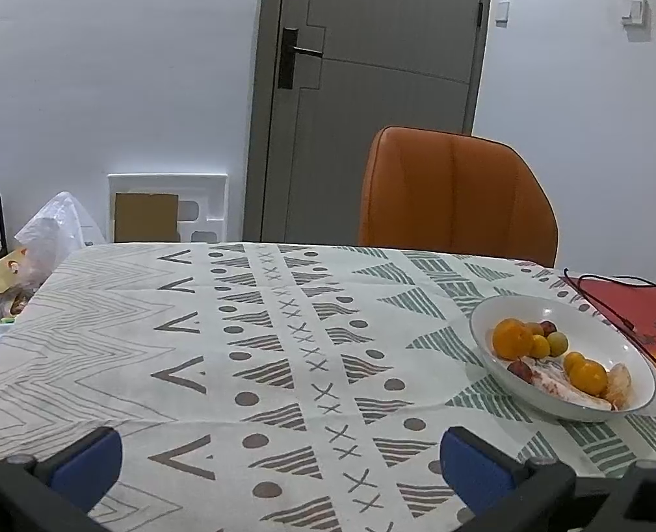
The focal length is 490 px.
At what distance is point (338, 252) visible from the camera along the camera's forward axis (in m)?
0.674

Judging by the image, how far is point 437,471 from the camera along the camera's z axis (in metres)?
0.317

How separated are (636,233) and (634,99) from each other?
360 millimetres

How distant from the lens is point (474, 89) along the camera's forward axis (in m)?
1.874

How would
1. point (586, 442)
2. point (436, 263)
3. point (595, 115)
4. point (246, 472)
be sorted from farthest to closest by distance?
1. point (595, 115)
2. point (436, 263)
3. point (586, 442)
4. point (246, 472)

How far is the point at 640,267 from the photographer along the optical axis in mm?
1071

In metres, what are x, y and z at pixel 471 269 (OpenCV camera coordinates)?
(0.209, 0.003, 0.685)

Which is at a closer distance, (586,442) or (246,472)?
(246,472)

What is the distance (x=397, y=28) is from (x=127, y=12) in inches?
39.88

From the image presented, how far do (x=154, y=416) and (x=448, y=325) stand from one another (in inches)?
12.79

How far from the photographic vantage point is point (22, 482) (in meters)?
0.069

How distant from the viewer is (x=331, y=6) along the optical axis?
1.639 meters

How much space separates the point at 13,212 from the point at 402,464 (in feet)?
6.256

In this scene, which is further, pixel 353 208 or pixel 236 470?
pixel 353 208

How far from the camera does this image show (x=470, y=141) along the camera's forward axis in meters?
1.019

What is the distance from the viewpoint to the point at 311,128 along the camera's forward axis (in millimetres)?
1814

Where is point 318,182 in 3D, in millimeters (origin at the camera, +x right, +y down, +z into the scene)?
(-36, -332, 1899)
